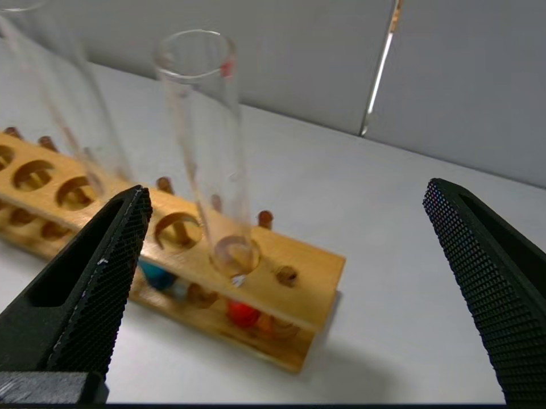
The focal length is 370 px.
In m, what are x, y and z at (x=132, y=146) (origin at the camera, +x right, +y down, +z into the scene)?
(-0.128, -0.053, 0.333)

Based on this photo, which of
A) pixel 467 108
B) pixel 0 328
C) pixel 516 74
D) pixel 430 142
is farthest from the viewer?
pixel 430 142

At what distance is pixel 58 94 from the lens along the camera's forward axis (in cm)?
11.9

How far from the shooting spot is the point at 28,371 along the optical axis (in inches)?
2.39

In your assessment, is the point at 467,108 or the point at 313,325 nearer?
the point at 313,325

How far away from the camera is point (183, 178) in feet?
1.016

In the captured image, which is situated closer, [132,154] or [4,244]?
[4,244]

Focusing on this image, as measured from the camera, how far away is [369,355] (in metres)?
0.224

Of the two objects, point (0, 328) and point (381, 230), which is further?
point (381, 230)

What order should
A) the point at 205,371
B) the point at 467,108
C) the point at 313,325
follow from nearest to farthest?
the point at 313,325 → the point at 205,371 → the point at 467,108

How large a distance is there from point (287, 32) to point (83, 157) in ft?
0.710

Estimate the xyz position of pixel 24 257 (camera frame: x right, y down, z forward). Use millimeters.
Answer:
(-178, 38, 257)

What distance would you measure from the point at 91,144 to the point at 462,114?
0.269 metres

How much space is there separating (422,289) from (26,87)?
1.421 ft

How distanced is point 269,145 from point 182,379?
0.206 meters

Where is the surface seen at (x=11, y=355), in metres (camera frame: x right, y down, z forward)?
(-0.047, 0.027, 0.063)

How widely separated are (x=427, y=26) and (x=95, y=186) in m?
0.236

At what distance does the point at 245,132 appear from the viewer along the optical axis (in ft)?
1.140

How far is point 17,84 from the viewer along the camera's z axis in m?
0.392

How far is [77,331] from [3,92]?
42.3 cm

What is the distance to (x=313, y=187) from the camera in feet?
1.009

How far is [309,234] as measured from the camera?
0.911 ft

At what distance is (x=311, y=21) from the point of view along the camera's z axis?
0.286 meters
